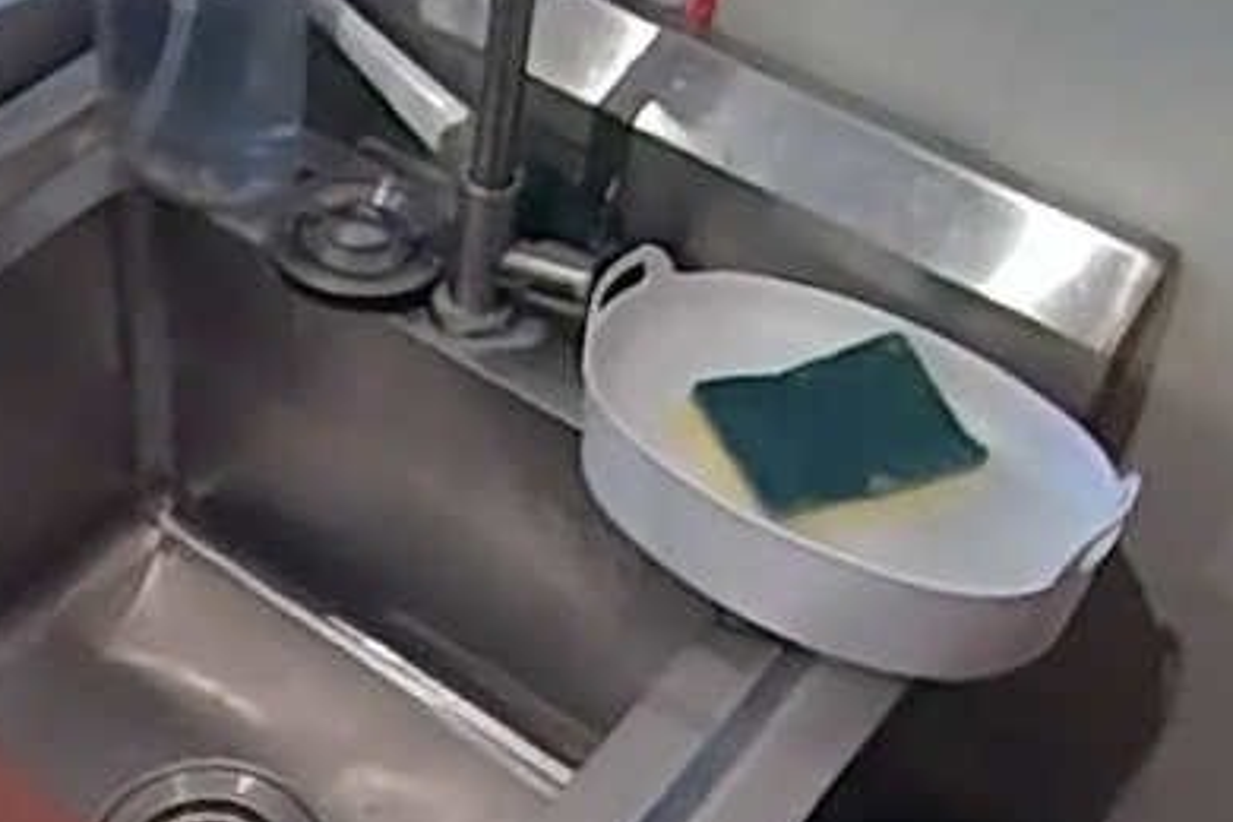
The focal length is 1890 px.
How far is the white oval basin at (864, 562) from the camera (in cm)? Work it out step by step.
Opposite edges: (583, 324), (1093, 580)
Real size ≈ 22.0 cm
Apparent size = √((1093 - 583)² + (580 - 324)²) = 571 px
Depth = focal length × real size / apparent size = 1890 × 22.0 / 571 = 72.8 cm
